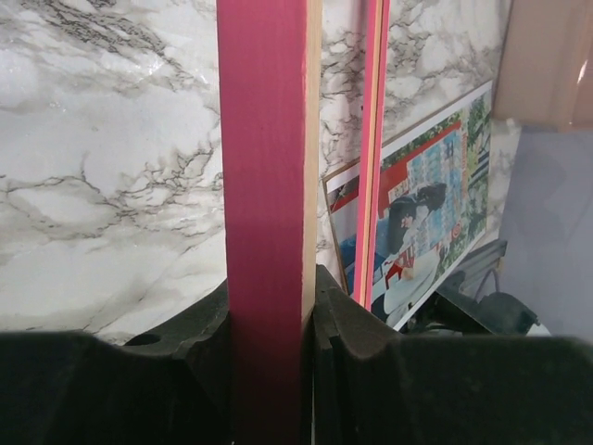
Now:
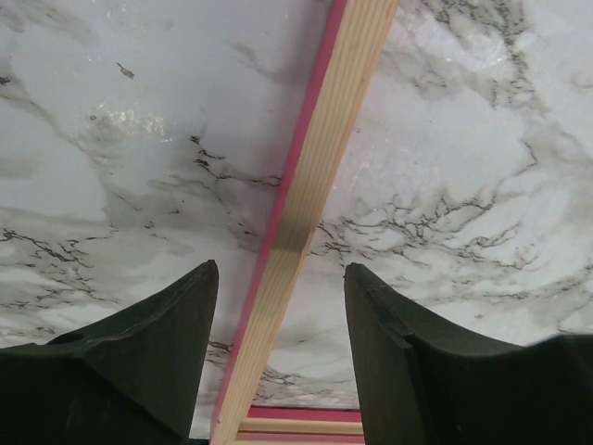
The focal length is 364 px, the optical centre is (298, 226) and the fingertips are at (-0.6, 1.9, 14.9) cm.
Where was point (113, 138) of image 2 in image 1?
out of view
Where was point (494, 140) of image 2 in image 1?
[188, 110]
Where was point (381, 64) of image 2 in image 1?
[89, 85]
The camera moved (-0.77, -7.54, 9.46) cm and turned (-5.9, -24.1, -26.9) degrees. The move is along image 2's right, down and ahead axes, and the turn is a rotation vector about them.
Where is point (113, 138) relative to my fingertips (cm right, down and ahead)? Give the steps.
Same point in image 1: out of view, so can't triangulate
Depth ~ 14.1 cm
Right of the camera ~ -7.3 cm
Down from the camera ~ -3.5 cm
From the fingertips = (right, down, depth) - fingertips = (-7.3, -3.5, 14.1) - (-0.6, 1.9, 14.9) = (-6.7, -5.4, -0.8) cm
Would the fingertips close on that exact spot? no
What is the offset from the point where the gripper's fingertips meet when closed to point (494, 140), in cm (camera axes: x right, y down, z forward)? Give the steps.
Same point in image 1: (188, 110)
Lens distortion: small
With the camera's turn undone = (188, 110) rotated by (5.9, 24.1, 26.9) degrees = (414, 66)
Disparity in x = 414 - 494 = -80 px
Pixels from centre = 414 - 298 = 116 px
Depth = (focal length * move right - pixels from centre * move ahead) / disparity = (364 * (-0.77) - 116 * 9.46) / (-80) = (-280.28 - 1097.36) / (-80) = -1377.64 / (-80) = 17.2 cm
Right of the camera = (x - centre x) * depth / focal length = (494 - 298) * 17.2 / 364 = 9.3 cm
Down from the camera = (y - centre y) * depth / focal length = (140 - 226) * 17.2 / 364 = -4.1 cm
From the fingertips = (right, down, depth) - fingertips = (9.3, -4.1, 17.2) - (-0.6, 1.9, 14.9) = (9.9, -6.0, 2.3) cm
Would the fingertips close on that exact spot? no
